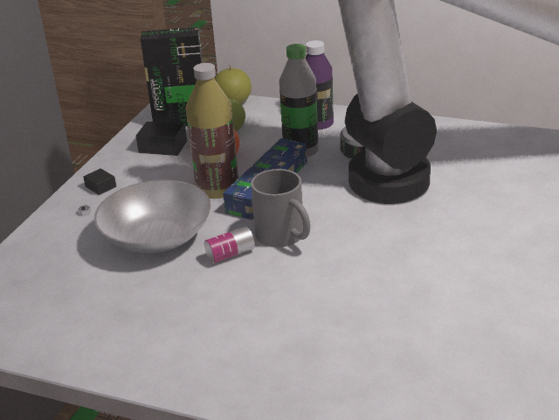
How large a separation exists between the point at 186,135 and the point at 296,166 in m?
0.238

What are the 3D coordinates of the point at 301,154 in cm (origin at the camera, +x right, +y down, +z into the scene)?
(3.5, -8.7, 137.3)

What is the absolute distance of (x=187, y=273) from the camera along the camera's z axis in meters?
1.172

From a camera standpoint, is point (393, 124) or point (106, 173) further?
point (106, 173)

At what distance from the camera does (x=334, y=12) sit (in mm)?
1738

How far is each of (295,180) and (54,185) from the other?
79.5cm

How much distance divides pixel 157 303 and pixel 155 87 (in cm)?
49.0

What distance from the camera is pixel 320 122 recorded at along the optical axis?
1484 mm

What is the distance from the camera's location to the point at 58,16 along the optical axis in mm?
2837

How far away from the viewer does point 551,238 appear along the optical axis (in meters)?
1.192

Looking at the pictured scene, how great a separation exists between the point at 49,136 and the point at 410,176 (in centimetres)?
84.1

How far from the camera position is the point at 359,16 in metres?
1.134

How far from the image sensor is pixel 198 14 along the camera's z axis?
4059 mm

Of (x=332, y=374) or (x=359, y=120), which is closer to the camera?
(x=332, y=374)

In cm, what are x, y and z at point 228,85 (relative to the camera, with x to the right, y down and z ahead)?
(-9.0, -21.9, 154.4)

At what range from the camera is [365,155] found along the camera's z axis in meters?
1.304

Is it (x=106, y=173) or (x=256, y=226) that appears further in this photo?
(x=106, y=173)
